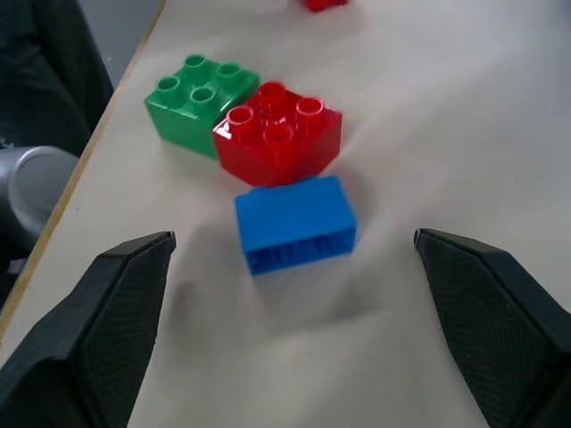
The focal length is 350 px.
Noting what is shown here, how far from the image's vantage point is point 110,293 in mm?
64

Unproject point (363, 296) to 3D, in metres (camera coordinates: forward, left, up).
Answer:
(0.098, -0.023, -0.023)

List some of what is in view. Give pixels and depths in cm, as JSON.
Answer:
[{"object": "blue block", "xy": [294, 224], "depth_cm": 9.5}, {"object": "green block", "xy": [198, 100], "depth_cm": 12.2}]

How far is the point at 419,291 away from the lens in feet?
0.316

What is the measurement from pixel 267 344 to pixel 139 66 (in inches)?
5.96

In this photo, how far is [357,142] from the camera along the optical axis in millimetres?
132

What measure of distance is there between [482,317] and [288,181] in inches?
2.43

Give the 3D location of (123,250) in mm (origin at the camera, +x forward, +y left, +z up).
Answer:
(77, 35, -8)

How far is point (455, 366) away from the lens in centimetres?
8.4

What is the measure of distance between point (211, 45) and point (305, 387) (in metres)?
0.167

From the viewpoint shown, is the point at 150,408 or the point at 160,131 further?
the point at 160,131

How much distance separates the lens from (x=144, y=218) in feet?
0.394

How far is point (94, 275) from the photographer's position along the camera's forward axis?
69 millimetres

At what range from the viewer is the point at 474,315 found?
73 mm

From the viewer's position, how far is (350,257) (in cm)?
10.5

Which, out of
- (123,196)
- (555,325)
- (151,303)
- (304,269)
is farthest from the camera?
(123,196)

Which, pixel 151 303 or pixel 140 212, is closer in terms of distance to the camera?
pixel 151 303

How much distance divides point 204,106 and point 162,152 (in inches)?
1.27
